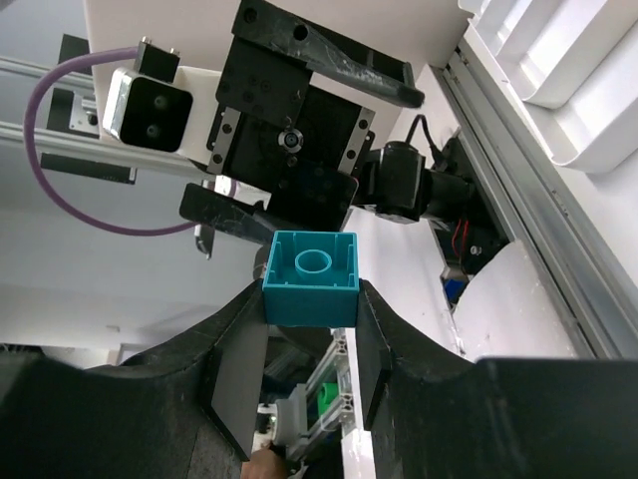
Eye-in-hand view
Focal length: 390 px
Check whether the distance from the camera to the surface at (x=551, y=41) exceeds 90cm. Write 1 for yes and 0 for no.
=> 0
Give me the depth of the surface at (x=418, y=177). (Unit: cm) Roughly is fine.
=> That's 44cm.
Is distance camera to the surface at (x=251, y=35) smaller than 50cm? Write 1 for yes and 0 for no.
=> 1
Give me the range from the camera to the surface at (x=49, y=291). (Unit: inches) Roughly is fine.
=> Depth: 109in.
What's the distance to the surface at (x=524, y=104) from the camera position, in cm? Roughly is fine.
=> Roughly 37cm.
